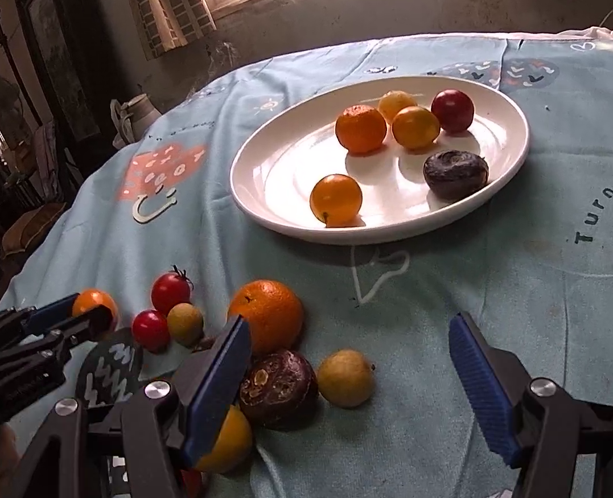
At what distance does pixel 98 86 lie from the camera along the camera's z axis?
4.238ft

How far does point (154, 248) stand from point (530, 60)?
18.50 inches

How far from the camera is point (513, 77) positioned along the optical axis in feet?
0.98

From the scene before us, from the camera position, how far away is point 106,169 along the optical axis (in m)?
0.50

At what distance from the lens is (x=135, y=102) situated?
38.03 inches

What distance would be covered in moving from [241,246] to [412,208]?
134 mm

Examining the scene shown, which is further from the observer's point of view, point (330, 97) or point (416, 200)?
point (330, 97)

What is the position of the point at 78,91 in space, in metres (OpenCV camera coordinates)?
(-1.148, -0.728, 1.319)

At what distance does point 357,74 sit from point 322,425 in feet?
1.57

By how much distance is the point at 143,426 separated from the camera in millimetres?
65

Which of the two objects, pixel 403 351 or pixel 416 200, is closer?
pixel 403 351

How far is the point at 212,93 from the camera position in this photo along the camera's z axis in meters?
0.66

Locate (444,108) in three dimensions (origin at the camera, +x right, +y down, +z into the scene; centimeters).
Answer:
(11.7, -12.1, 26.9)

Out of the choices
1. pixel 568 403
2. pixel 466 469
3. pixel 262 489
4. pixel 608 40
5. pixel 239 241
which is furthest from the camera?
pixel 608 40

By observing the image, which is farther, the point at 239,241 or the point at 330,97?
the point at 330,97

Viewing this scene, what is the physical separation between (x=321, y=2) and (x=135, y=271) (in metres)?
1.05

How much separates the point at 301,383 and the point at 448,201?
0.507ft

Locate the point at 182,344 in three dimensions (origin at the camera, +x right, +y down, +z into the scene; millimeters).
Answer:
(-84, 64, 219)

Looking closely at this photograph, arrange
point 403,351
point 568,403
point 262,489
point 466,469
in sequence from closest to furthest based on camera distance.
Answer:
1. point 568,403
2. point 466,469
3. point 262,489
4. point 403,351

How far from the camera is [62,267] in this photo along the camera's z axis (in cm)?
33.5

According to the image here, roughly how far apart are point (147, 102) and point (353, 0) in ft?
2.43

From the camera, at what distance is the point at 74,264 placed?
1.118 ft

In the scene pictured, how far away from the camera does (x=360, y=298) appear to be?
0.666 feet
